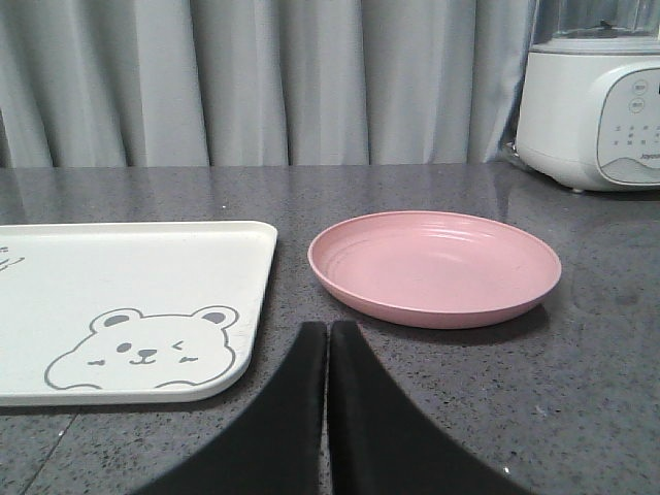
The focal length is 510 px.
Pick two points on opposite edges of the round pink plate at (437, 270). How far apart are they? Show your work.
Real size ≈ 18.6 cm
Endpoints: (314, 270), (560, 270)
Apparent size = 560 − 314 = 246 px
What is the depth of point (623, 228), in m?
0.537
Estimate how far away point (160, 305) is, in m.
0.392
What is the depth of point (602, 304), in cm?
39.3
